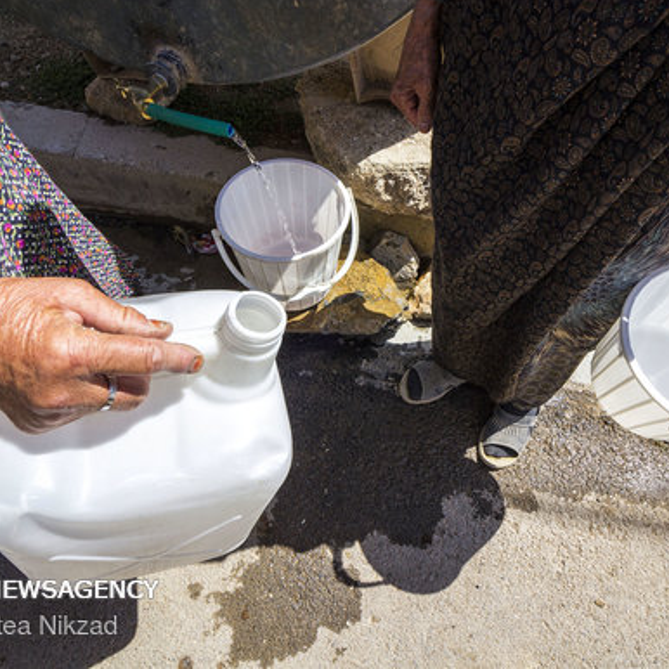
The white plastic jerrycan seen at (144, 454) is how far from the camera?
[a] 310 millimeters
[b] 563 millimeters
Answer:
b
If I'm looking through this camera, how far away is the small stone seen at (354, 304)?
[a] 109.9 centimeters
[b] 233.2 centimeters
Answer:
a
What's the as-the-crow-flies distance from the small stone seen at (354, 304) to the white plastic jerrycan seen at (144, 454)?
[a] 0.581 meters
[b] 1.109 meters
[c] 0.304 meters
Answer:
a
